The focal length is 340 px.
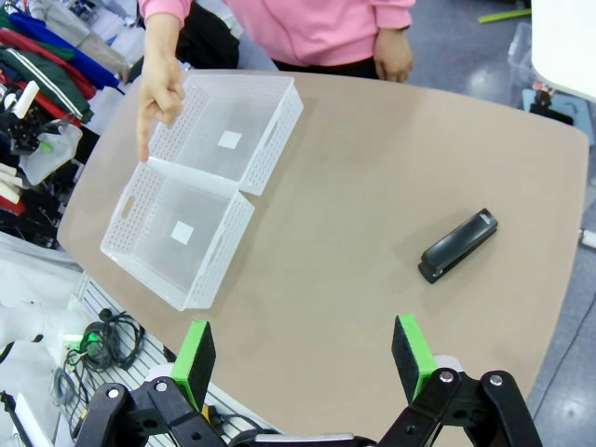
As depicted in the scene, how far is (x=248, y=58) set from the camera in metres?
2.181

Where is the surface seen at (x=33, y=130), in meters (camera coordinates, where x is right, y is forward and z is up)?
(-0.574, 0.546, 0.215)

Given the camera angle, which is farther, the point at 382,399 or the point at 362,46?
the point at 362,46

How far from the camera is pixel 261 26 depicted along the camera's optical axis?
24.65 inches

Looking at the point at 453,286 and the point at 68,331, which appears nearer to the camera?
the point at 453,286

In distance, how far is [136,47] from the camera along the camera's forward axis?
112.46 inches

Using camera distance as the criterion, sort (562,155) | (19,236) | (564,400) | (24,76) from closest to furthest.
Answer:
(562,155) < (564,400) < (24,76) < (19,236)

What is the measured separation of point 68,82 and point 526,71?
2385 millimetres

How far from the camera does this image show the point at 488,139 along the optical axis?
1.467ft

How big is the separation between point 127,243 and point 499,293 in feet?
2.285

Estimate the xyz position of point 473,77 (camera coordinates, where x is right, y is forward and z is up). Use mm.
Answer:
(896, 1447, 780)

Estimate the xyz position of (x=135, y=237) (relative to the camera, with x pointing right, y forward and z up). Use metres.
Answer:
(-0.355, 0.679, -0.015)

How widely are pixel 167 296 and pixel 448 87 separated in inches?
63.51

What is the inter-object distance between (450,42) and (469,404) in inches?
79.03

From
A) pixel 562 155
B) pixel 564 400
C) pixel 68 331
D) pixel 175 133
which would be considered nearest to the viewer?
pixel 562 155

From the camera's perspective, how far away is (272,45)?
676 mm

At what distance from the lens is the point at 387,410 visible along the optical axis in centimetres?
39.6

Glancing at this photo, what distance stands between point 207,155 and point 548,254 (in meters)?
0.637

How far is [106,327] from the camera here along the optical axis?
81.5 cm

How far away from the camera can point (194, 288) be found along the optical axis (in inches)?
19.50

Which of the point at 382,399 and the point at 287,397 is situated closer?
the point at 382,399

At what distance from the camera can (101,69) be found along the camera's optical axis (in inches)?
63.92

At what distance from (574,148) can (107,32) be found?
5133 millimetres
